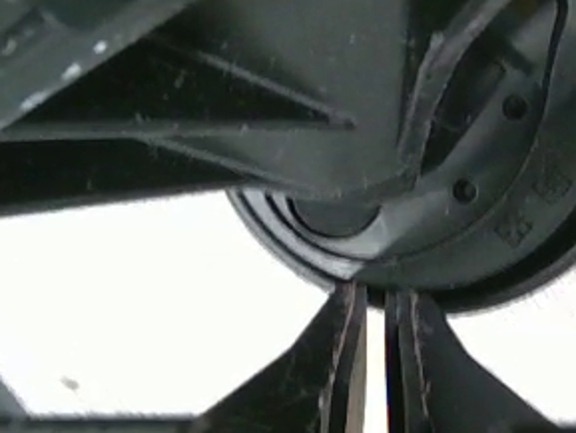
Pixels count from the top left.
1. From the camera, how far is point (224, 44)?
3.2 in
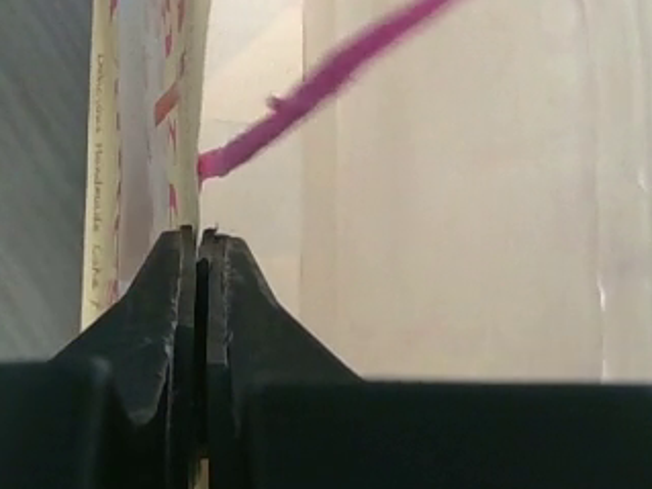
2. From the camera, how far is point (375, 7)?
15.7 in
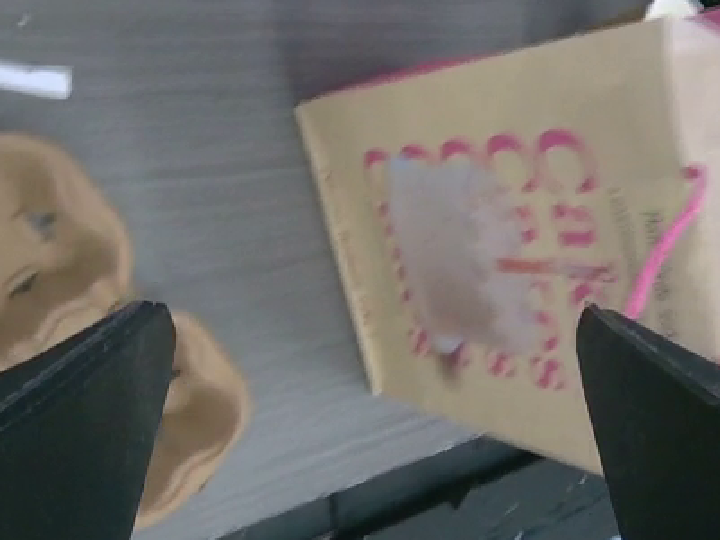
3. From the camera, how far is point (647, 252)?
11.0 in
